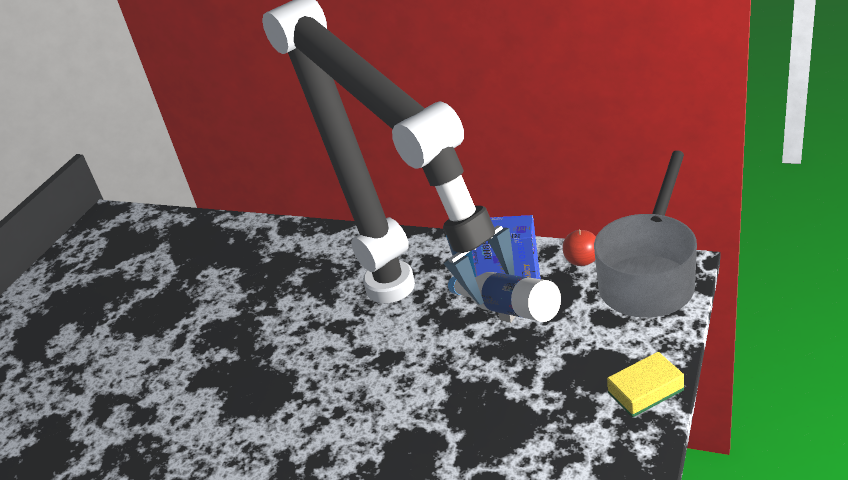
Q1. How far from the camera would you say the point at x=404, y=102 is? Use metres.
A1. ~1.34 m.

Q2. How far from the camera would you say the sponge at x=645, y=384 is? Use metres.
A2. ~1.39 m.

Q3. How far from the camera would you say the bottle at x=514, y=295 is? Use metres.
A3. ~1.34 m.

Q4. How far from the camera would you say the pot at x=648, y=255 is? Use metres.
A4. ~1.68 m.

